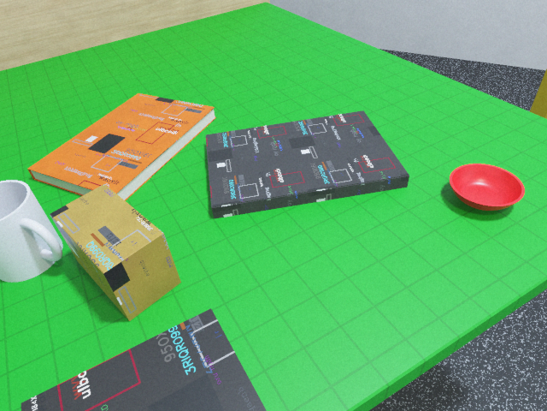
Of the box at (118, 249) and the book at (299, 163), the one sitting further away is the book.
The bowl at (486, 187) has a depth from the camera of 505 mm.
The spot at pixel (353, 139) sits 575 mm from the camera.
